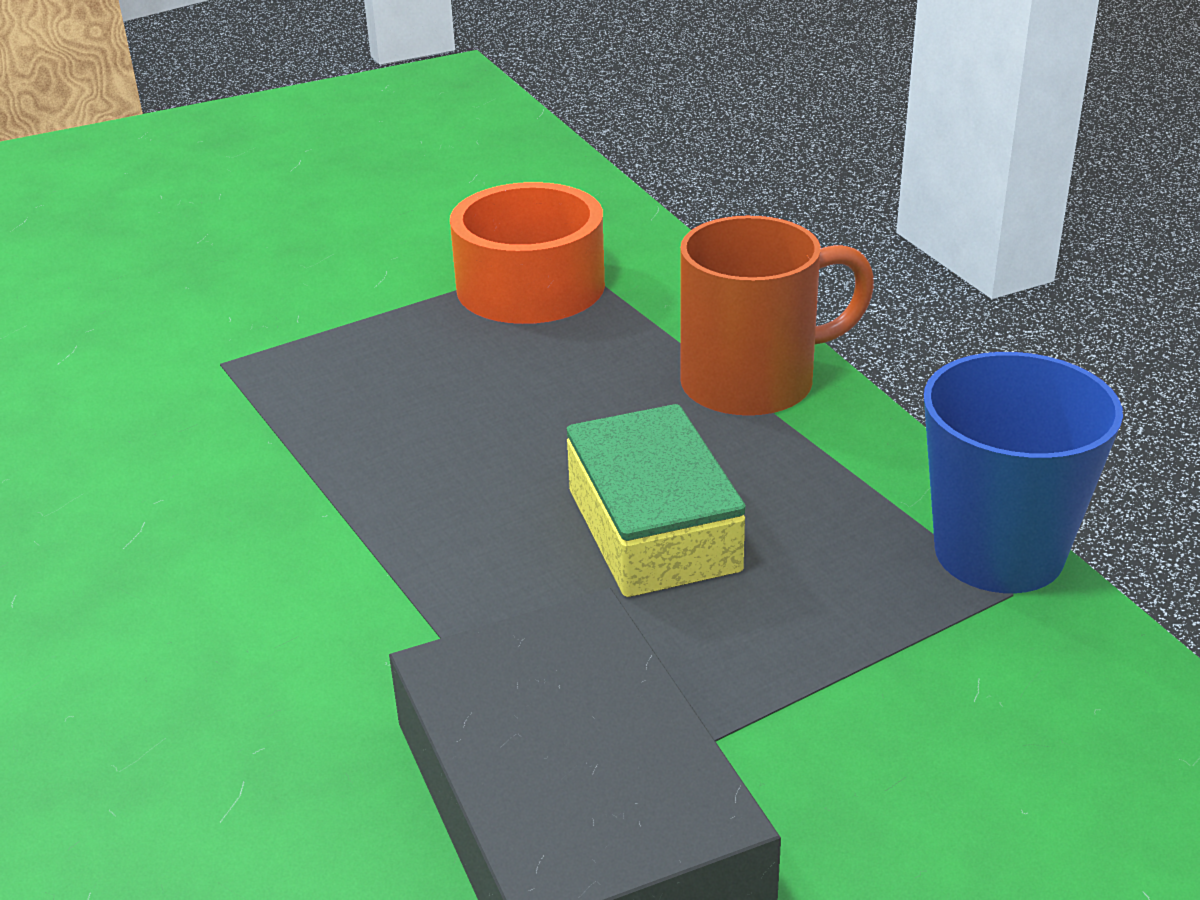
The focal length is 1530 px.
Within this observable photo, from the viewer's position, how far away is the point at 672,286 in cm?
93.7

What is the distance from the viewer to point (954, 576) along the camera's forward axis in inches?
27.62

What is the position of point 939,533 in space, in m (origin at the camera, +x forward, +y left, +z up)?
(0.698, -0.155, -0.038)

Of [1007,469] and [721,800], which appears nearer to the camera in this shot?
[721,800]

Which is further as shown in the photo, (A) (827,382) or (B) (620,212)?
(B) (620,212)

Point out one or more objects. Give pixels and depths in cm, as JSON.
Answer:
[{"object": "sponge", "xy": [655, 500], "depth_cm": 69.1}]

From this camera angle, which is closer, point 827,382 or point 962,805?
point 962,805

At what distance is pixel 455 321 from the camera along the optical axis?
0.907 meters

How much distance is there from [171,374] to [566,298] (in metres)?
0.230

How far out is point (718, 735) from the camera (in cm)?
62.4

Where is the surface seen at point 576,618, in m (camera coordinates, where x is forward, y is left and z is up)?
(0.624, 0.010, -0.069)

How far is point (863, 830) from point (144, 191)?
720mm

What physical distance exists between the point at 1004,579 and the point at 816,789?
0.149m

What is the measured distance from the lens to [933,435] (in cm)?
66.5

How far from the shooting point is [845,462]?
2.559 feet

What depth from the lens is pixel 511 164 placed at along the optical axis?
3.576 feet

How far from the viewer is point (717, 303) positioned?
0.783 meters

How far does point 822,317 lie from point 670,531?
1592 millimetres
